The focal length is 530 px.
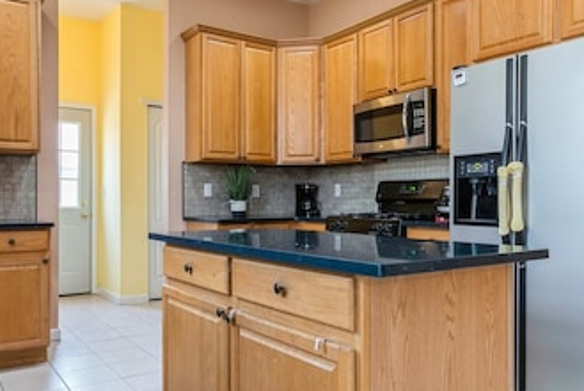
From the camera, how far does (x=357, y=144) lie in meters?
4.31

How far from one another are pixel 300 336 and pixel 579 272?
1544 millimetres

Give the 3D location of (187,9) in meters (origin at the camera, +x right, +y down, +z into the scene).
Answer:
(-0.91, -1.59, 4.67)

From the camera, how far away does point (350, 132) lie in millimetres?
4451

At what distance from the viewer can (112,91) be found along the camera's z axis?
560cm

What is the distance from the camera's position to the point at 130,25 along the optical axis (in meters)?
5.48

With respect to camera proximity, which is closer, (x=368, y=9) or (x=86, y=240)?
(x=368, y=9)

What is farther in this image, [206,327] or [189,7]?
[189,7]

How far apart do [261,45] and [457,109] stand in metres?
2.30

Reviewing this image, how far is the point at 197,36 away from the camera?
4.42 metres

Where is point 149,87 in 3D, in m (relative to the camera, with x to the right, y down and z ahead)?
(-1.49, -1.11, 5.60)

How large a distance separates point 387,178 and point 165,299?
2688mm

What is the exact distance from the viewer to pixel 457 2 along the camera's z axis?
3.64 m

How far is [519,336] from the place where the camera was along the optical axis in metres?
2.55

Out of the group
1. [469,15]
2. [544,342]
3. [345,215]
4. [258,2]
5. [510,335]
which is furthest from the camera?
[258,2]

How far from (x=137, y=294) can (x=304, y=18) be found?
3.30 metres

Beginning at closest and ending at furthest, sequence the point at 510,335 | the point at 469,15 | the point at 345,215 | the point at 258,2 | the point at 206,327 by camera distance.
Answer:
the point at 510,335
the point at 206,327
the point at 469,15
the point at 345,215
the point at 258,2

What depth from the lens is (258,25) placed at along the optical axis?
510 cm

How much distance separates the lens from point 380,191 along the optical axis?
4.38 meters

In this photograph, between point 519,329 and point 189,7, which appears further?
point 189,7

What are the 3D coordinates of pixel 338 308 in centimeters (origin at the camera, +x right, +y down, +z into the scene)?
(11, 28, 129)

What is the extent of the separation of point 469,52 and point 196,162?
240cm

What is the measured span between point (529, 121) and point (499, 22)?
690 mm
